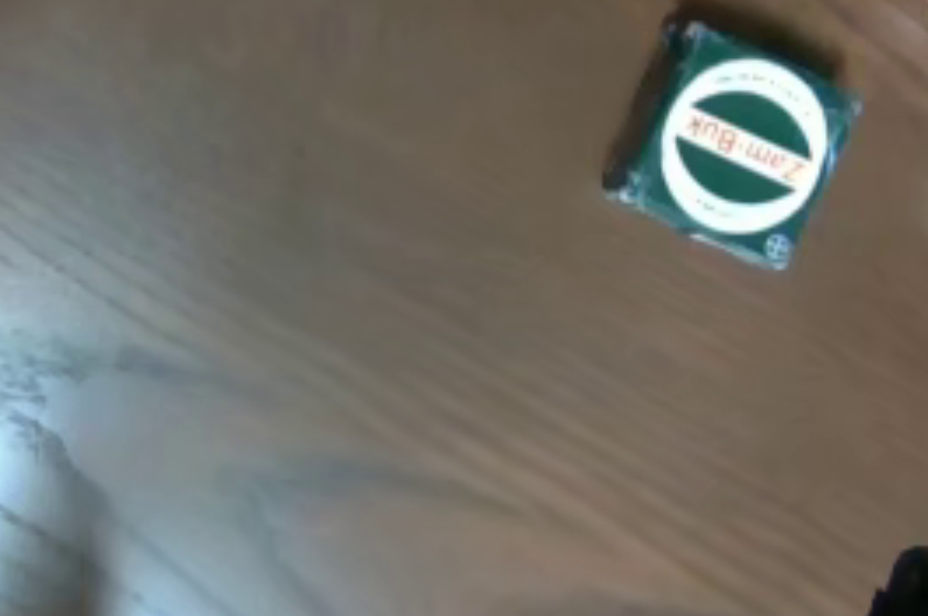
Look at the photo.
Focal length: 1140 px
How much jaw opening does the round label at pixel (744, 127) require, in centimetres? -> Around 5.3 centimetres.
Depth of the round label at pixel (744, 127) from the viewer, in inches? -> Around 14.3 inches.
